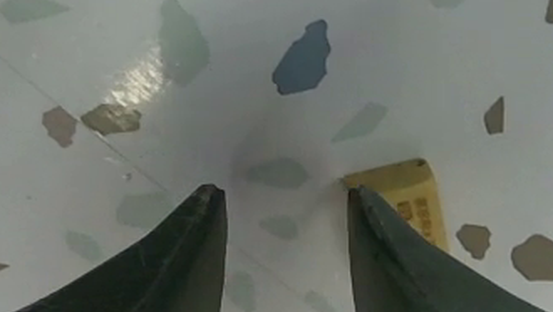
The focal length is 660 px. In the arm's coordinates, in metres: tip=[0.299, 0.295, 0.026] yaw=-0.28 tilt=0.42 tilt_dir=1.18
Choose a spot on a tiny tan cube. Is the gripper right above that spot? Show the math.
Tiny tan cube: pixel (411, 192)
Where the gripper would land: (280, 162)
Gap right in the image: about 0.031 m
Gap up in the image: about -0.003 m
Image right, in the arm's axes = (cos(yaw), sin(yaw)) = (cos(-0.28), sin(-0.28)) = (0.961, -0.276)
Image up, in the arm's axes = (-sin(yaw), cos(yaw)) = (0.276, 0.961)
Move = gap right * image right + gap up * image up = 0.031 * (0.961, -0.276) + (-0.003) * (0.276, 0.961) = (0.029, -0.011) m
Target = tip + move = (0.299, 0.295) + (0.029, -0.011) = (0.328, 0.284) m
Length of the move = sqrt(0.029^2 + (-0.011)^2) = 0.031 m
Lined up (within 0.02 m)? 0.031 >= 0.02, so no
